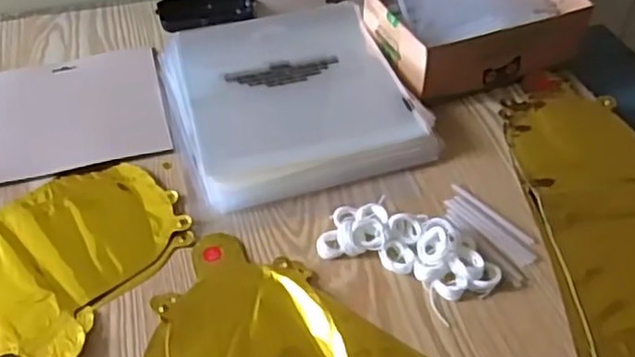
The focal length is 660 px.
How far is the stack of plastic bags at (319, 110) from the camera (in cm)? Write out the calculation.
Endpoints: (184, 152), (413, 96)
Real span ≈ 23.0 cm
Span in the image = √((413 − 184)² + (152 − 96)²) = 236 px
Distance from the camera = focal length × real span ÷ span in the image = 660 × 23.0 ÷ 236 = 64.3 cm
